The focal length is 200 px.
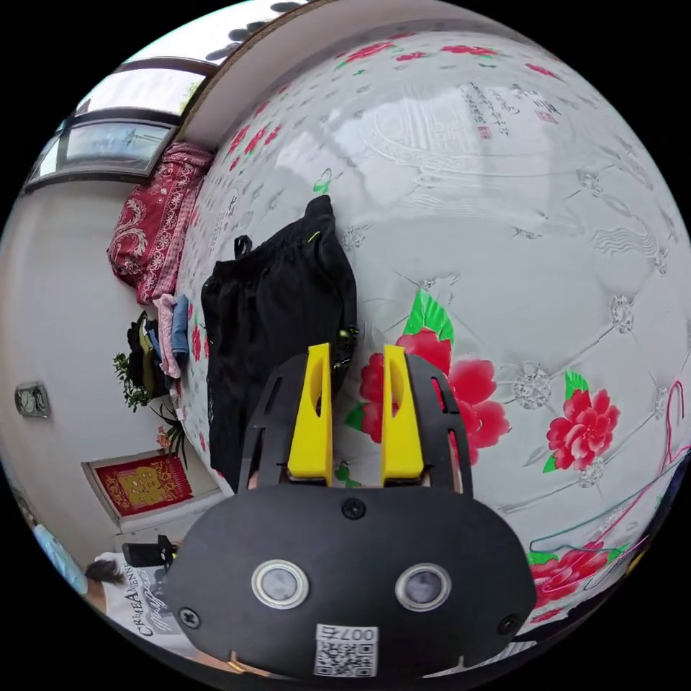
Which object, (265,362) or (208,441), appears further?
(208,441)

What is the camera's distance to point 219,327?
441 mm

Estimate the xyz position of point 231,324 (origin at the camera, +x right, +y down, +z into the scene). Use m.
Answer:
(-0.256, -0.061, 0.410)

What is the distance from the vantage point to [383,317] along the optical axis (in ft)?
0.723

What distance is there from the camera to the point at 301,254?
0.264 metres

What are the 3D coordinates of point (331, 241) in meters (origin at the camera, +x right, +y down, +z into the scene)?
(-0.018, -0.134, 0.225)

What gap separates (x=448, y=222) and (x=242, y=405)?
48.4cm

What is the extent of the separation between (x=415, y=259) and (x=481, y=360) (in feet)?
0.400

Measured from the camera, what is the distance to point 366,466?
23.8 centimetres

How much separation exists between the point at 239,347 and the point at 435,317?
0.387 m

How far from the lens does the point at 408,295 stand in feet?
0.664

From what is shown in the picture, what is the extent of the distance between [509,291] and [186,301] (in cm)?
115.8

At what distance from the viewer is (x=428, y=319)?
0.191m

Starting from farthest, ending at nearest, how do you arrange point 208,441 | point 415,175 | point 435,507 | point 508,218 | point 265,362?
1. point 208,441
2. point 265,362
3. point 415,175
4. point 508,218
5. point 435,507

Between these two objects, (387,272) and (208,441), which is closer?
(387,272)

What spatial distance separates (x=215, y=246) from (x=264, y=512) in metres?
0.823

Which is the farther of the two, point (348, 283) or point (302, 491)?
point (348, 283)

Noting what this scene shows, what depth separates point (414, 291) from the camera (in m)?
0.198

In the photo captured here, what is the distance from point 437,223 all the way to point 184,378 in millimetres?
1234

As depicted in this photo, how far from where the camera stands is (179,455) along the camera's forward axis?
1.838 metres

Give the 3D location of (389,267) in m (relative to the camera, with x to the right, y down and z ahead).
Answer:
(0.048, -0.095, 0.214)

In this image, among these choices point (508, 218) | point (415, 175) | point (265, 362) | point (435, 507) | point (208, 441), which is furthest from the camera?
point (208, 441)

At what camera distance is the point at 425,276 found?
19.1 centimetres
